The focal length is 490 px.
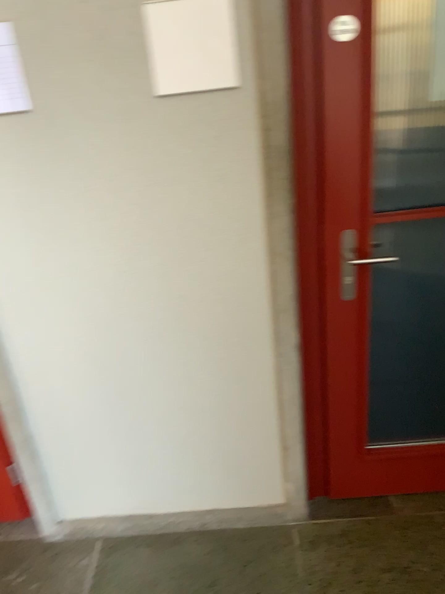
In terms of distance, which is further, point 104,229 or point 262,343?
point 262,343

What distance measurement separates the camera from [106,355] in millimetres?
1556

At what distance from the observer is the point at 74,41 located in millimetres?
1204

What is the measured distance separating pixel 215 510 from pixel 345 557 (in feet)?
1.57

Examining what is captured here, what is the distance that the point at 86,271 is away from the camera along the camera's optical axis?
144 centimetres

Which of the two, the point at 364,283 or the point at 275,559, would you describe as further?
the point at 275,559

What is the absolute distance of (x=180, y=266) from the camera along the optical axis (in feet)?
4.74

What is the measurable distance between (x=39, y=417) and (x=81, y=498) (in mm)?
381

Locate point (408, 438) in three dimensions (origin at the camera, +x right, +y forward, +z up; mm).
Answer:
(684, 1802, -543)

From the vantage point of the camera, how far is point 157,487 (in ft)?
5.86

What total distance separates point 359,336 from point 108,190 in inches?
35.3

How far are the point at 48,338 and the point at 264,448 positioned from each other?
2.68 feet

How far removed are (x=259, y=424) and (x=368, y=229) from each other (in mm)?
743

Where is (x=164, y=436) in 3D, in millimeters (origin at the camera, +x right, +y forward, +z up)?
(-196, 1693, -502)

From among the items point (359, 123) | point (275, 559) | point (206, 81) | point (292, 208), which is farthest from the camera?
point (275, 559)

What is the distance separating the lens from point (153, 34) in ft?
3.92

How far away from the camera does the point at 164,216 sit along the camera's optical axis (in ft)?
4.54

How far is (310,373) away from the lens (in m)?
1.67

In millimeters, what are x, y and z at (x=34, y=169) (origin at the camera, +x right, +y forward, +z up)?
(-503, 1322, 326)

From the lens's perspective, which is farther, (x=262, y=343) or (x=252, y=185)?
(x=262, y=343)

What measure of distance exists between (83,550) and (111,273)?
1.08 meters

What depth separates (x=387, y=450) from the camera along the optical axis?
71.3 inches

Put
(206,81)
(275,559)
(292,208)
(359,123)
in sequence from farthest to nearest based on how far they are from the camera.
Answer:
1. (275,559)
2. (292,208)
3. (359,123)
4. (206,81)
